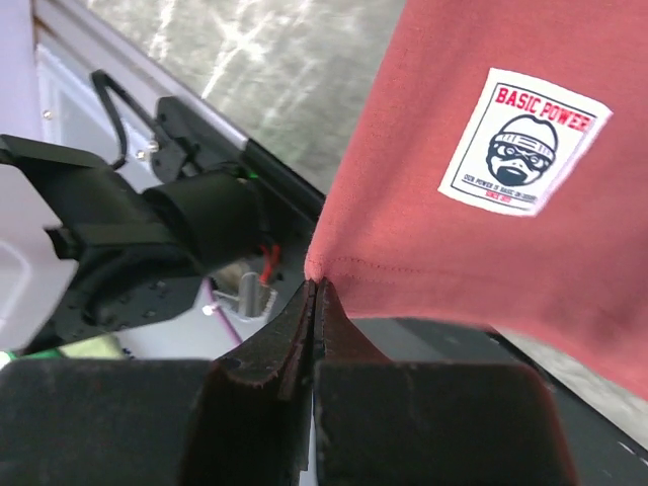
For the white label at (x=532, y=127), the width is 4.4 cm.
